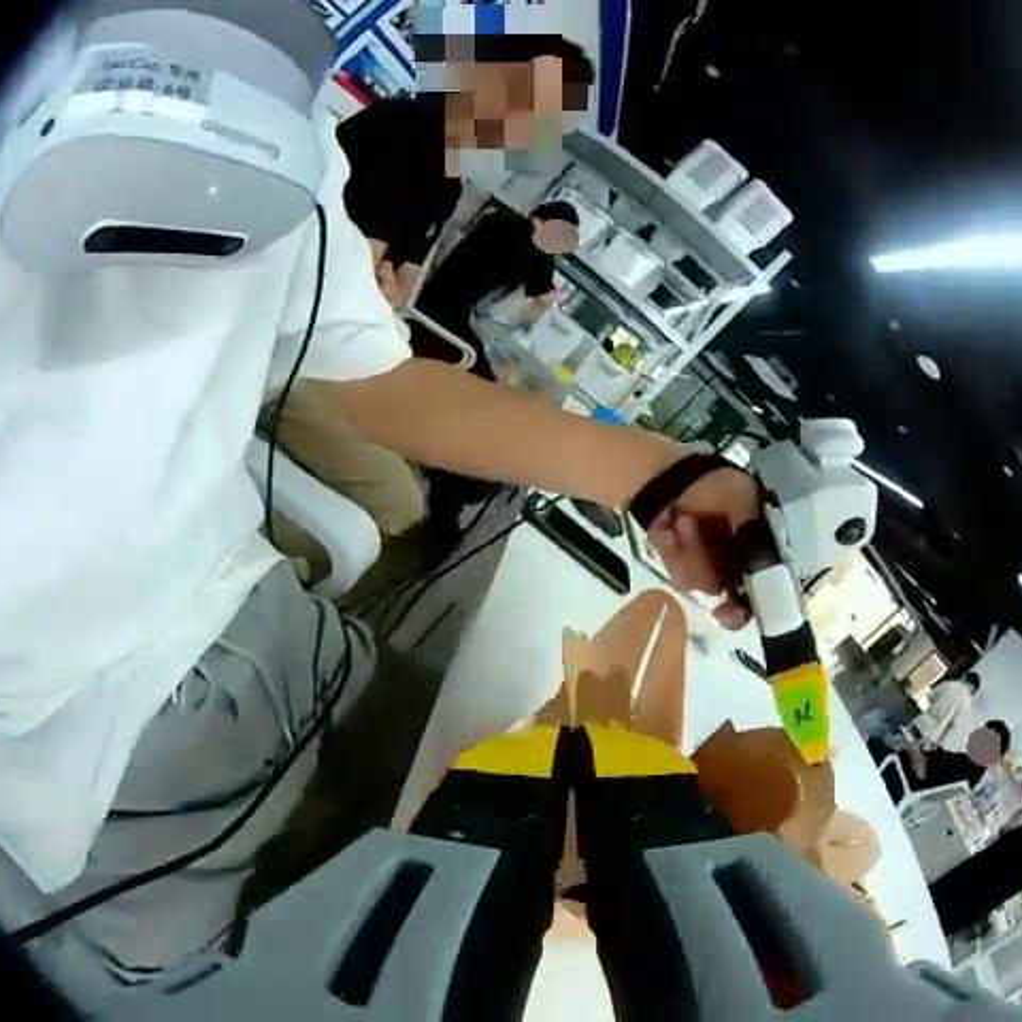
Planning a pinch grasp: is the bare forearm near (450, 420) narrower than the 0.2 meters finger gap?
yes
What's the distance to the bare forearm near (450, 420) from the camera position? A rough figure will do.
Estimated at 13 inches.
